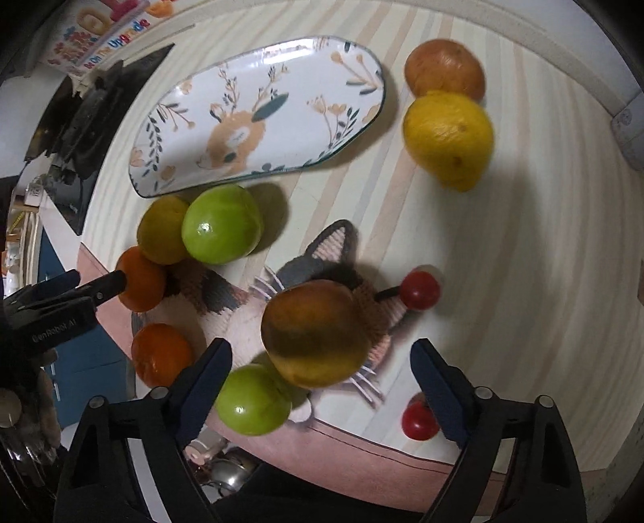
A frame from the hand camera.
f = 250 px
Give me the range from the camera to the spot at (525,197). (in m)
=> That's 0.140 m.
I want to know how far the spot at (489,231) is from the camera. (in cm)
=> Somewhere near 14.9 cm.
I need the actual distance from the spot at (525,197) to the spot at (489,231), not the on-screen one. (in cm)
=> I get 5.0 cm.
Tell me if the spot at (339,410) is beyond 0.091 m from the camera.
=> Yes
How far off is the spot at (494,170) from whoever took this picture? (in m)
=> It's roughly 0.147 m from the lens.
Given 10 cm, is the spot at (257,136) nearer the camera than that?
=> No
